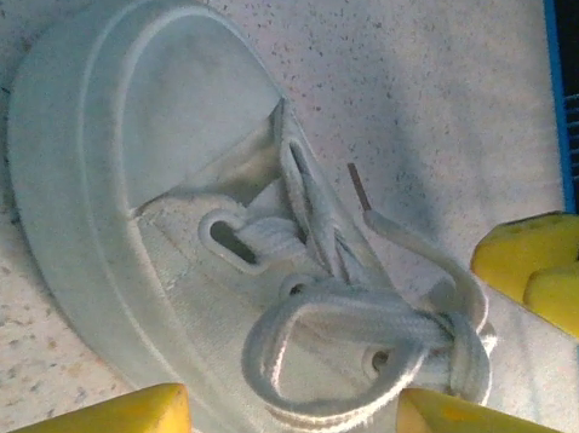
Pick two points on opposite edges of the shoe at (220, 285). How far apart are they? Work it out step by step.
Actual size ≈ 9.2 cm
Endpoints: (124, 378), (327, 185)
Apparent size = √((327 − 124)² + (378 − 185)²) = 280 px
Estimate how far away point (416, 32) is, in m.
0.332
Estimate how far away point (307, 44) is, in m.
0.245
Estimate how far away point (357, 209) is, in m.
0.267
